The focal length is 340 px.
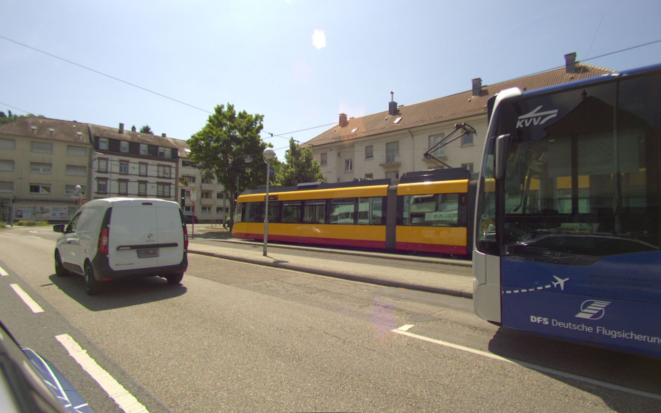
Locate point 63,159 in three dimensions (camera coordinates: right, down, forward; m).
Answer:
(-39.68, -6.81, 52.14)

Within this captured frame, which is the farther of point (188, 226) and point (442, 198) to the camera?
point (442, 198)

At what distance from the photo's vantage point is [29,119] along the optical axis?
177 ft

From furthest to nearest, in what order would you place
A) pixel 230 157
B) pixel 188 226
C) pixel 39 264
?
pixel 230 157, pixel 39 264, pixel 188 226

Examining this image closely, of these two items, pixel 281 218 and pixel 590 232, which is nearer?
pixel 590 232

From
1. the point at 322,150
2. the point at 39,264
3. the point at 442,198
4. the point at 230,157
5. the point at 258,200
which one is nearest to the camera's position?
the point at 39,264

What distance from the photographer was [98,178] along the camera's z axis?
5486 cm

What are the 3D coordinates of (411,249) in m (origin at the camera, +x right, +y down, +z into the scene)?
(3.47, 1.72, 13.81)

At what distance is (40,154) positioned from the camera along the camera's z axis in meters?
50.6

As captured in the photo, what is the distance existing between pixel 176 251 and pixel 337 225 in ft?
34.8

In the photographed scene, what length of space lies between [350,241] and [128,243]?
1105 centimetres

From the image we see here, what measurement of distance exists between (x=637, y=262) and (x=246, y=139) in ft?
102

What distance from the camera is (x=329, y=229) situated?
55.0ft

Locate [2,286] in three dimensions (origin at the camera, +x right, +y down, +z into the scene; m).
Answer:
(-6.57, 1.61, 6.99)

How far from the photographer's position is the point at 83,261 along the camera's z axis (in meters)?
6.22

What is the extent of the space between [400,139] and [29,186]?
53.0m

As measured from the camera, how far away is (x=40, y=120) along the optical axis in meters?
54.9

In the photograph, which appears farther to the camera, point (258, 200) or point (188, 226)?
point (258, 200)

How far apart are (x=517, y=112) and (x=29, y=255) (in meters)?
15.7

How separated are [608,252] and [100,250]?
6.80 m

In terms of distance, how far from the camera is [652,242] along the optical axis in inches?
116

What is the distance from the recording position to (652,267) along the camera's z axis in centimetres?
296

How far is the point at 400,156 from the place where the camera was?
33.6 m
